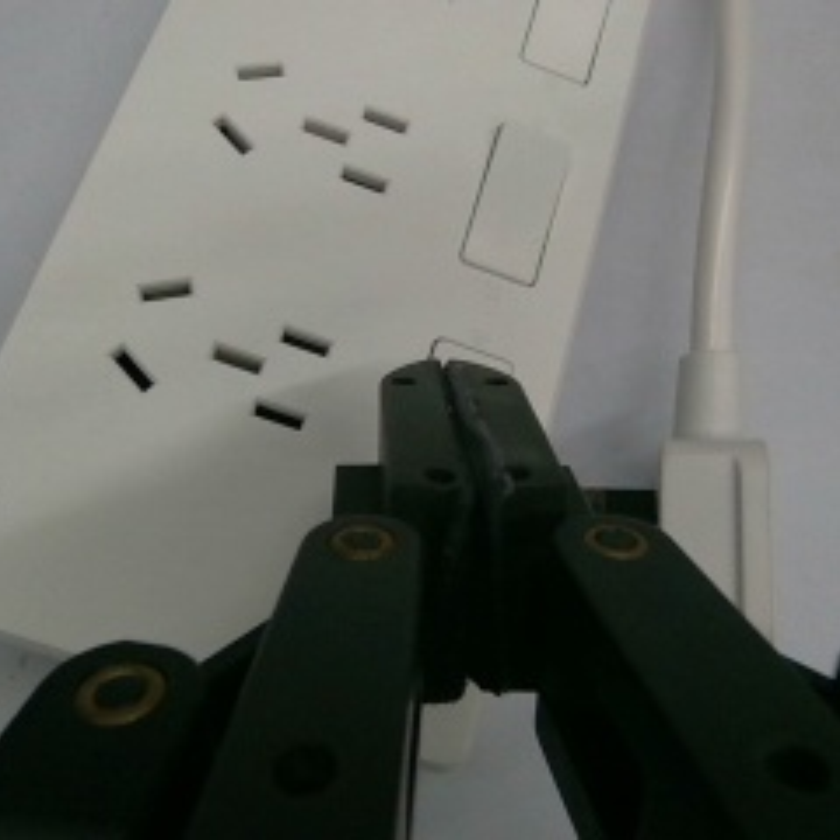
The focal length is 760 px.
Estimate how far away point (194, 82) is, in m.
0.129
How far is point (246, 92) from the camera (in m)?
0.130
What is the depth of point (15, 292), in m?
0.140
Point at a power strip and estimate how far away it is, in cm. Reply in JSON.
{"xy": [337, 208], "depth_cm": 12.8}
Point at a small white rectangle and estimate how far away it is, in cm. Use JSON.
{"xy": [523, 176], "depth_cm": 13.5}
